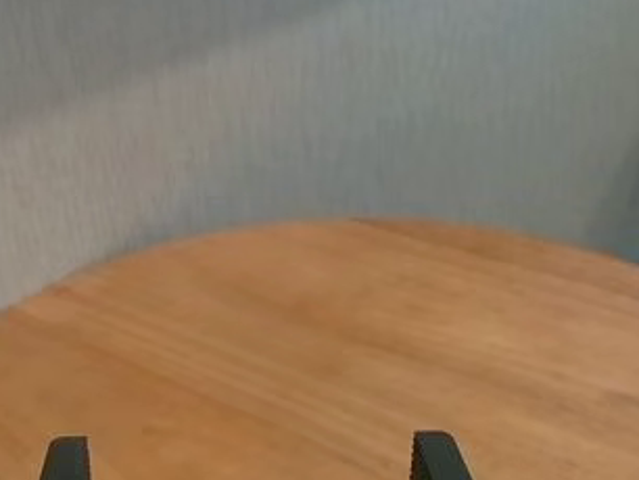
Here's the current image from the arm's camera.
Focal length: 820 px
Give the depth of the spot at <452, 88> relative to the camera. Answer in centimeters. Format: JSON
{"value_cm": 79.9}
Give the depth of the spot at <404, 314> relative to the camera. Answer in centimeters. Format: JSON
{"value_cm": 50.7}
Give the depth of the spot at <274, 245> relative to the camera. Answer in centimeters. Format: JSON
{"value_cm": 57.1}
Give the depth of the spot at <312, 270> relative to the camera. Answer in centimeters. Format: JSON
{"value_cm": 54.4}
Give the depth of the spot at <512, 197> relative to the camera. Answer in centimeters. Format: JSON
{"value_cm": 98.1}
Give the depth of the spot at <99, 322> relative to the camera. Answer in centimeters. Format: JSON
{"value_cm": 50.5}
